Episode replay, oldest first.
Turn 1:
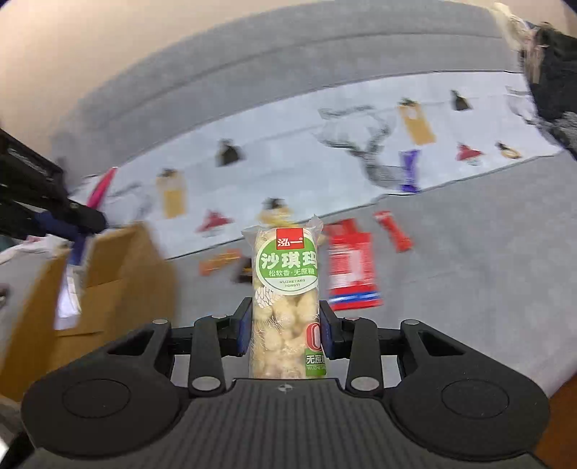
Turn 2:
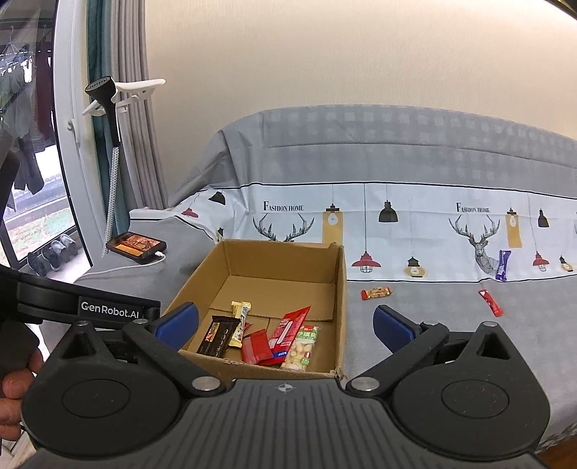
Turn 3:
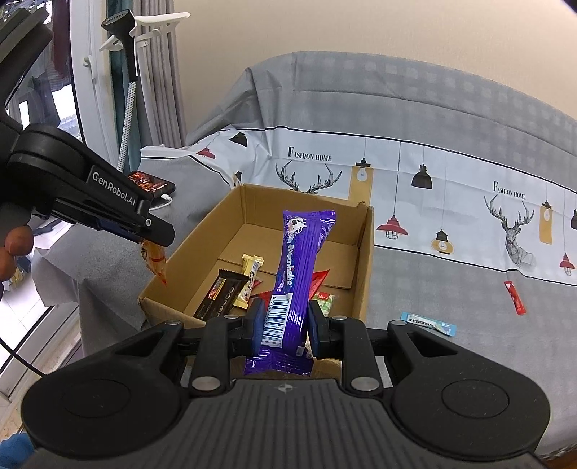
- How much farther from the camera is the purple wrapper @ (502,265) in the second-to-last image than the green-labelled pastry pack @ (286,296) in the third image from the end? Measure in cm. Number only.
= 46.2
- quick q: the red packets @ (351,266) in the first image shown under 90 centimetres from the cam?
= yes
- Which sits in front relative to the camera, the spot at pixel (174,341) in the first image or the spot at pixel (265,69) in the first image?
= spot at pixel (174,341) in the first image
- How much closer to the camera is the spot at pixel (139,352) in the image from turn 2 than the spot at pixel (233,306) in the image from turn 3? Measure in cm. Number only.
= 33.8
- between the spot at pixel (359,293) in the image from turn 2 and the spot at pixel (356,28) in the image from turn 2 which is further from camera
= spot at pixel (356,28) in the image from turn 2
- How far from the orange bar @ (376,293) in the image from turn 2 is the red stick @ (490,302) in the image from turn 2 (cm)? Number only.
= 30.2
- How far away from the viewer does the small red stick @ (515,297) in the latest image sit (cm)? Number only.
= 43.5
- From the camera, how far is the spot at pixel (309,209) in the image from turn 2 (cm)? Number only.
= 81.2
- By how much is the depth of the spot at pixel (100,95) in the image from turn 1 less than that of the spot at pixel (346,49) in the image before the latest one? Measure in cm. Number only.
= 22.9
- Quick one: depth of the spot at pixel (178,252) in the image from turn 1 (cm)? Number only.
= 54.8
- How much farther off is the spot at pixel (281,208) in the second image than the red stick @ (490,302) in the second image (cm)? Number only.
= 32.4
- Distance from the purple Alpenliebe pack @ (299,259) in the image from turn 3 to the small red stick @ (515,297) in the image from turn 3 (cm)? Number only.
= 59.6
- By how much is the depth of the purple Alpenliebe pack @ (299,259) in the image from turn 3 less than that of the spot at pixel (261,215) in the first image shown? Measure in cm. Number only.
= 40.2
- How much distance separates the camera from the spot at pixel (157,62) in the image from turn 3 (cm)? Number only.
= 79.5
